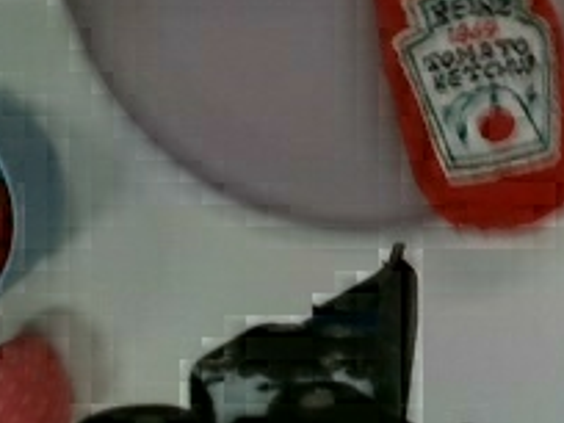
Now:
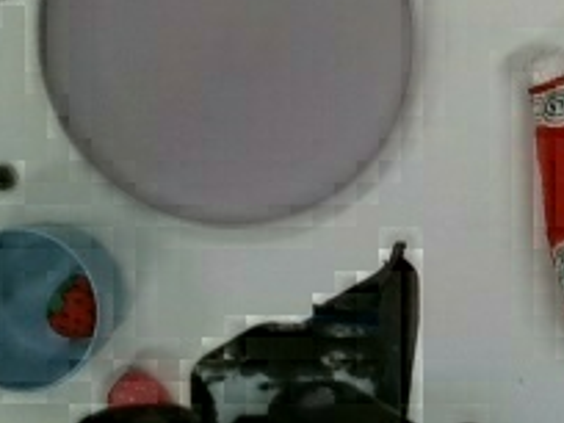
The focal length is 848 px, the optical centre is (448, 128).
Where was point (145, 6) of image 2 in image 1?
out of view
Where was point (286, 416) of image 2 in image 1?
on the gripper
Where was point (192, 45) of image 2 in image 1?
out of view
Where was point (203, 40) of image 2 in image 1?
out of view
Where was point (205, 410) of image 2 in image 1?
on the gripper
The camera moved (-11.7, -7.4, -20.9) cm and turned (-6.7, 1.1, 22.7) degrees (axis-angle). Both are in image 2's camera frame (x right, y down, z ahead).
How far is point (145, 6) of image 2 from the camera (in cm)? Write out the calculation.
Match in image 1: out of view, so can't triangulate
Depth by eye ≈ 54.5 cm
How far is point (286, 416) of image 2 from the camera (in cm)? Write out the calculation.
Match in image 1: it moves with the camera, so can't triangulate
Depth by eye ≈ 9.9 cm
